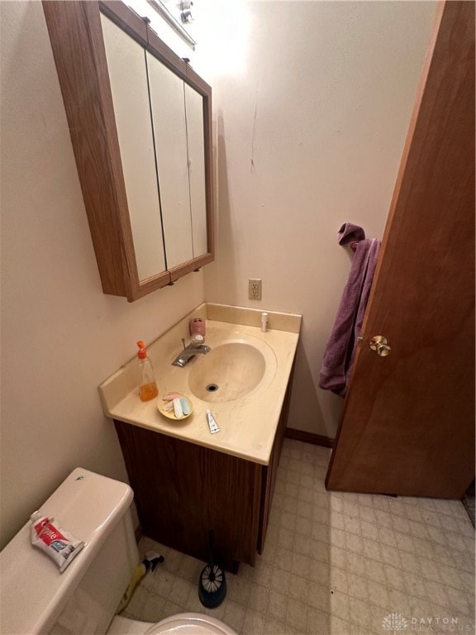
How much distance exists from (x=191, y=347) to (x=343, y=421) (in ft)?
2.54

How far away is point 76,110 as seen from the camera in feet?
1.75

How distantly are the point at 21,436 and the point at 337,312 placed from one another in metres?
1.16

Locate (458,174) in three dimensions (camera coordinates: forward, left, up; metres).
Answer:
(0.68, -0.61, 0.40)

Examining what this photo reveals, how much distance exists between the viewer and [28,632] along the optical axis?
43cm

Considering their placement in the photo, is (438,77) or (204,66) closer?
(438,77)

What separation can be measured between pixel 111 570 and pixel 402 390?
3.82ft

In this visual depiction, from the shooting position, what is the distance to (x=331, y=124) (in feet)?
3.04

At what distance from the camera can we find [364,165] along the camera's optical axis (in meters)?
0.95

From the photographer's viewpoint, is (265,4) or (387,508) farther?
(387,508)

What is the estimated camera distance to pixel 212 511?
2.90ft

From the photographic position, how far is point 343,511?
1.24m

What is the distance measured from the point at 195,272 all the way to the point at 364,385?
3.07 feet

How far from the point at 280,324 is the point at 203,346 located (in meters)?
0.43

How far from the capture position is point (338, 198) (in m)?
1.02

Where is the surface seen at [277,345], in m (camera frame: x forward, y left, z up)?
(1.20, -0.19, -0.14)

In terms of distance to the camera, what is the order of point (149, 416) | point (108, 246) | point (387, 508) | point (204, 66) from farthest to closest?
point (387, 508), point (204, 66), point (149, 416), point (108, 246)

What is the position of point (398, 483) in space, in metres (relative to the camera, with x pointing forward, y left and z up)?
(1.25, -0.83, -0.85)

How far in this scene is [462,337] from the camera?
86 cm

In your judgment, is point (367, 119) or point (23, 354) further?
point (367, 119)

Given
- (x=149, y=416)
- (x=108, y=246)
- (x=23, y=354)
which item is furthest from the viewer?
(x=149, y=416)

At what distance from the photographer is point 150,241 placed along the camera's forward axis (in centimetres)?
76

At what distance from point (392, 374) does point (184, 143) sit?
1.16 metres
